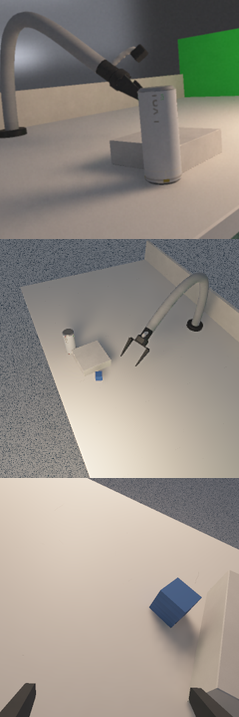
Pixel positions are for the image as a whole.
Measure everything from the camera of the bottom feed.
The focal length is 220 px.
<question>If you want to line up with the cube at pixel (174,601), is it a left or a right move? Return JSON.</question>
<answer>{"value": "right"}</answer>
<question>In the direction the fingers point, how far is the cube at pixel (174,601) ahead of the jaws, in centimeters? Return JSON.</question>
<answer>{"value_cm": 11.1}</answer>
